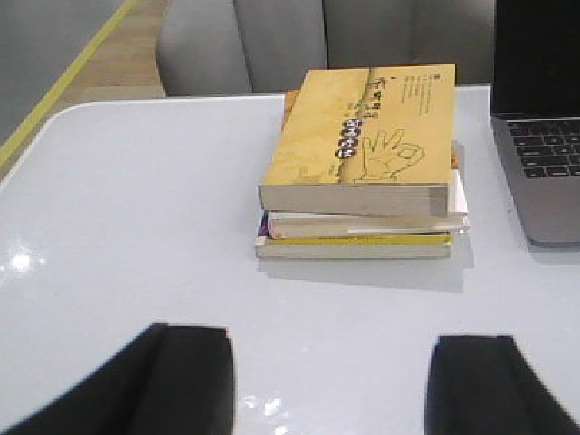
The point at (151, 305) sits 53.0 centimetres from the camera.
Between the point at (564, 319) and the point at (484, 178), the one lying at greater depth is the point at (484, 178).
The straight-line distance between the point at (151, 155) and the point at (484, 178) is 32.9 centimetres.
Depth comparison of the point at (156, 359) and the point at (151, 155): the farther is the point at (151, 155).
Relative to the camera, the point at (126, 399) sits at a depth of 9.2 centimetres.
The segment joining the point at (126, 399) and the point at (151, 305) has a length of 44.8 centimetres.
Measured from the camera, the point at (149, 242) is 59.5 centimetres away.
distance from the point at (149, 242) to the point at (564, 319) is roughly 33.3 centimetres
